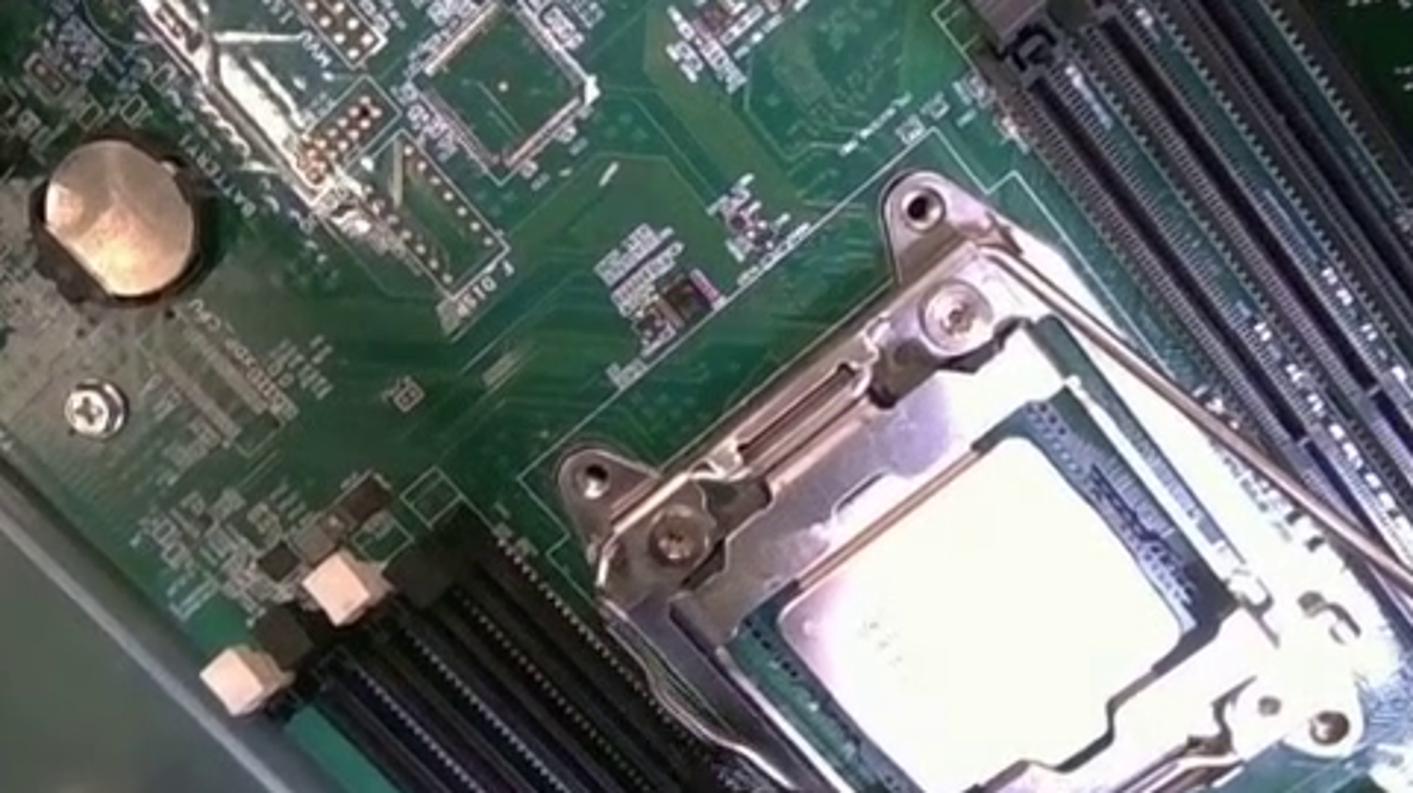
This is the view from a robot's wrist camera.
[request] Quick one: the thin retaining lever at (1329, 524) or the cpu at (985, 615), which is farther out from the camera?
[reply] the cpu
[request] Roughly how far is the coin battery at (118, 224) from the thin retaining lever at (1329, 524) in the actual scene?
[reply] 15.3 cm
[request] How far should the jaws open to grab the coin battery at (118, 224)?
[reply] 2.0 cm
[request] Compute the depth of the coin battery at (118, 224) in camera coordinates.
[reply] 14.8 cm
